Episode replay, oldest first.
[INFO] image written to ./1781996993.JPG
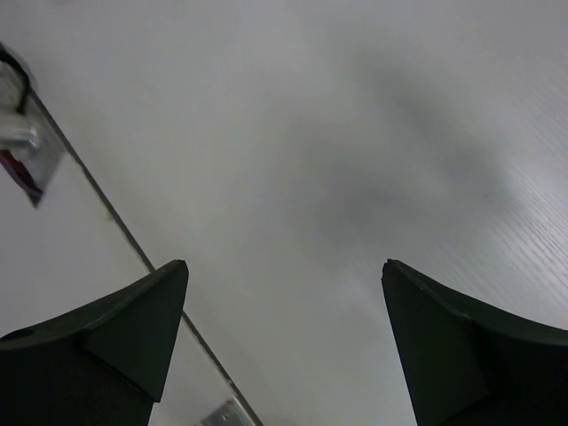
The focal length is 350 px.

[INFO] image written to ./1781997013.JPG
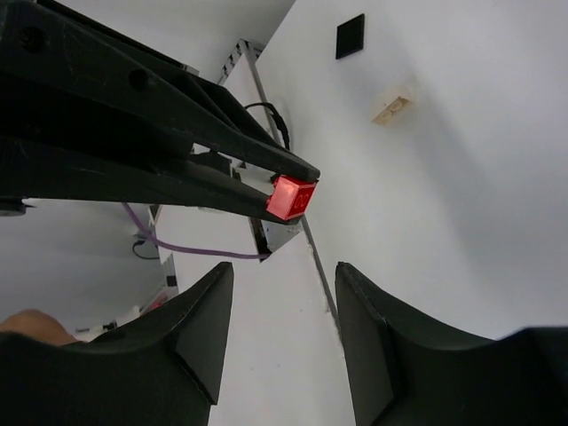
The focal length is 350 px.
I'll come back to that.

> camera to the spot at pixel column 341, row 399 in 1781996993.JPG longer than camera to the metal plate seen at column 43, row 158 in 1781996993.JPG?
No
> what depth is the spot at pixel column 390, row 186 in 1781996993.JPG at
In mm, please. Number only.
304
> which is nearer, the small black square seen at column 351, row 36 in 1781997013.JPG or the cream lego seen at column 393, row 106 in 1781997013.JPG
cream lego
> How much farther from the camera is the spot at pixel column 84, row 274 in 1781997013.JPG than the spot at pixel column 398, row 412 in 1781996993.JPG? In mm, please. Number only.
1133
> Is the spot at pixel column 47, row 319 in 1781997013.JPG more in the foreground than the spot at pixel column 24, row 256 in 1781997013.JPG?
Yes
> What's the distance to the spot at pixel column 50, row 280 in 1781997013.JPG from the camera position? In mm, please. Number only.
1411
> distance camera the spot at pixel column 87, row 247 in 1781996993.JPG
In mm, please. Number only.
502
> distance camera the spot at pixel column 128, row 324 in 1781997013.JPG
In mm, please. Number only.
83
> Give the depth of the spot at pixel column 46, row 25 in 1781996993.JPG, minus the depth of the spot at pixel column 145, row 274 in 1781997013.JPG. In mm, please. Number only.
-1105
